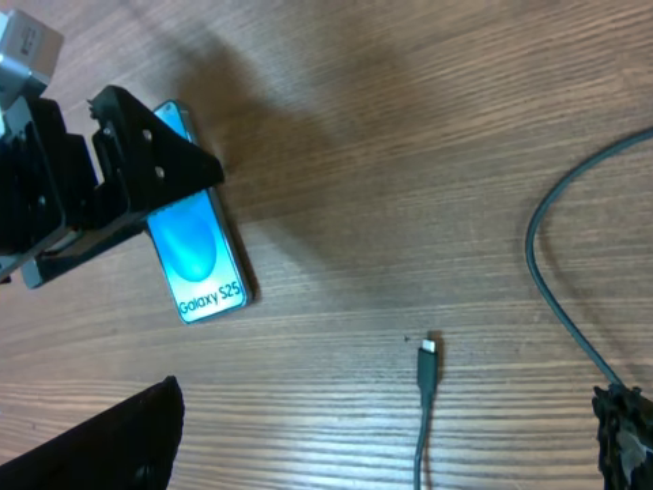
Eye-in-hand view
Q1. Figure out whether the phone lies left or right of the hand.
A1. left

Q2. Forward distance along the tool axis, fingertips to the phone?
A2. around 0.191 m

